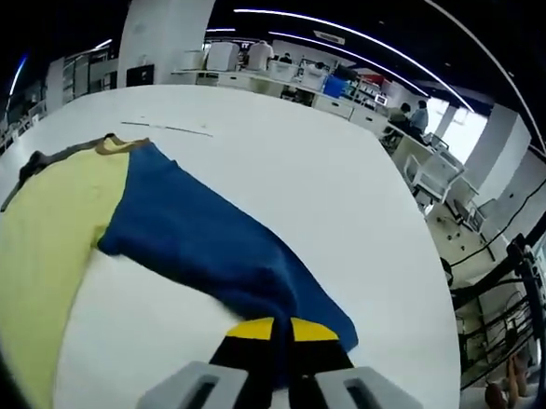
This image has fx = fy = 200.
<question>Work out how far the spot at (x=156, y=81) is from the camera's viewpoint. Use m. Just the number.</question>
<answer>1.927</answer>
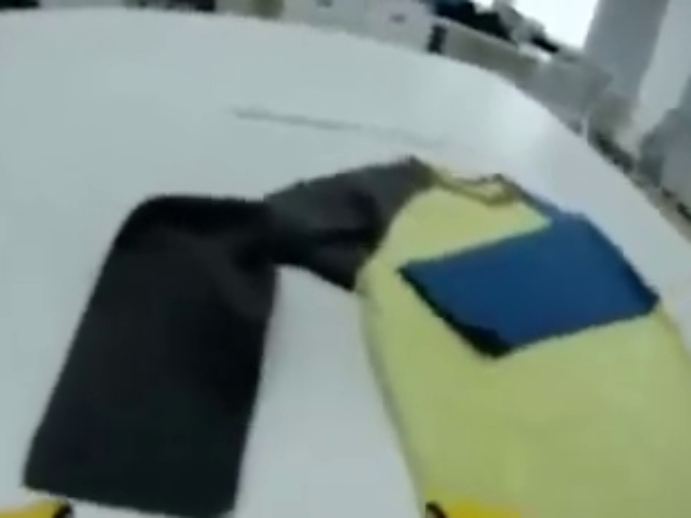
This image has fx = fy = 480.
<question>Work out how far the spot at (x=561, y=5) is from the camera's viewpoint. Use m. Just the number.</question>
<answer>4.207</answer>
